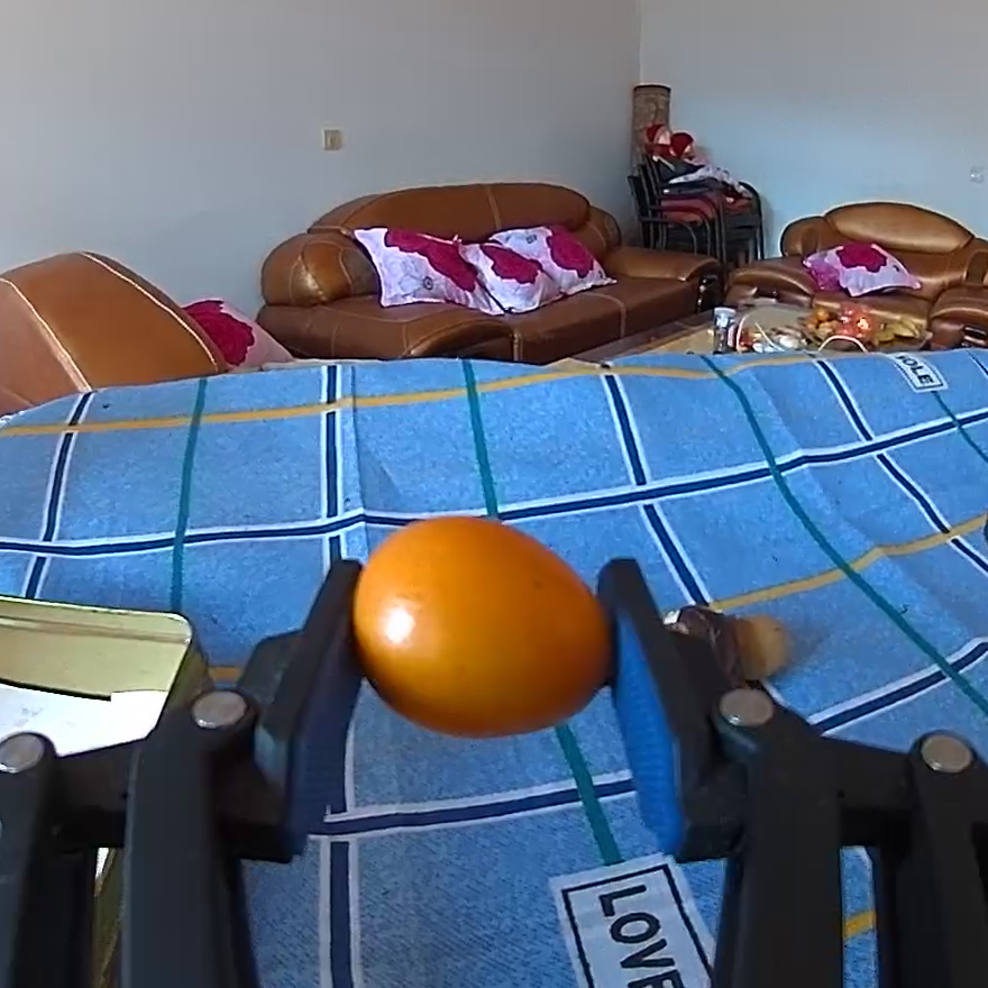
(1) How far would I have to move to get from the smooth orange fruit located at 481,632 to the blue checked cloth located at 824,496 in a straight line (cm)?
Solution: Roughly 30.4 cm in a straight line.
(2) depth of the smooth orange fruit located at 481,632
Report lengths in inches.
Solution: Somewhere near 3.7 in.
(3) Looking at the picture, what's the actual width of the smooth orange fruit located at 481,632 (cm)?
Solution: About 3.9 cm, judging by the image.
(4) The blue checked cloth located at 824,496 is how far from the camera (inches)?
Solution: Close to 13.2 in.
